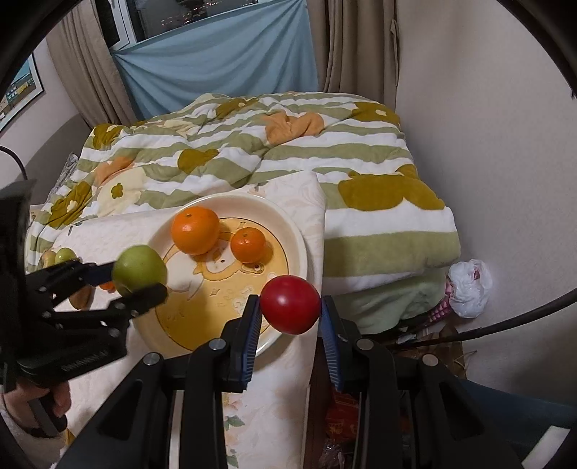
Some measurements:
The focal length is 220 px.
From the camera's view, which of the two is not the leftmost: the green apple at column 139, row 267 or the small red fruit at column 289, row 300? The small red fruit.
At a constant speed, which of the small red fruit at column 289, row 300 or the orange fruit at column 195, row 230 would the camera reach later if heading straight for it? The orange fruit.
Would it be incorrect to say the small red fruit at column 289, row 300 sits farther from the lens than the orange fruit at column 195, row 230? Yes.
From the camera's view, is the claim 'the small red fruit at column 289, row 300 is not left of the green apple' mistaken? No.
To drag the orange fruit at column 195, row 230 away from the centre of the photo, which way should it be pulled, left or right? Left.
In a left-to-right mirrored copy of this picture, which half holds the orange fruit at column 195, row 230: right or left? Right.
